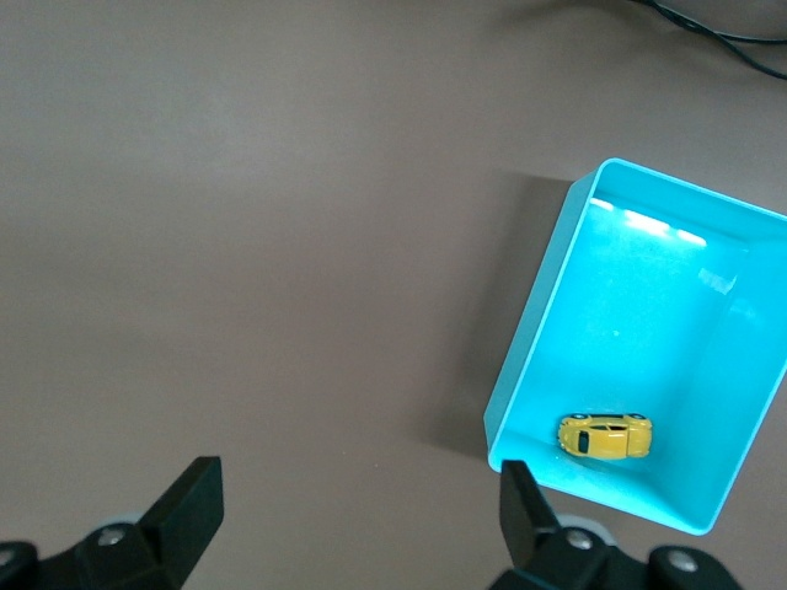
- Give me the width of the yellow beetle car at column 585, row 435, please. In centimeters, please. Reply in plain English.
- A gripper closing on the yellow beetle car at column 585, row 435 needs an opening of about 4.6 centimeters.
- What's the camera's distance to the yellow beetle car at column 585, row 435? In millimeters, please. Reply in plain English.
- The yellow beetle car at column 585, row 435 lies at roughly 527 millimeters from the camera.
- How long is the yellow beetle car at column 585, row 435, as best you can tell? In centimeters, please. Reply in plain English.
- The longest measurement of the yellow beetle car at column 585, row 435 is around 9.9 centimeters.
